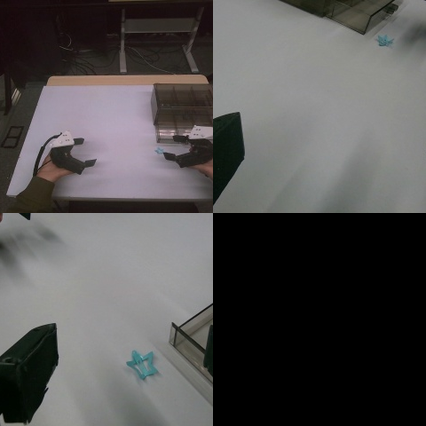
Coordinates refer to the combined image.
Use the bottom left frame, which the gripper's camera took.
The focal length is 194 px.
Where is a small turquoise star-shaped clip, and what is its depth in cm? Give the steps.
Position in the image: (140, 364)
Endpoints: (138, 353), (144, 378)
Apparent span = √((144 - 138)² + (378 - 353)²) = 26 px
Real span ≈ 2.3 cm
Distance = focal length × real span / apparent span = 194 × 2.3 / 26 = 17.2 cm
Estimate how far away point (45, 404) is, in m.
0.157
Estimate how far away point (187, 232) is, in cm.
29.5
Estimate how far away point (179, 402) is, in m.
0.145
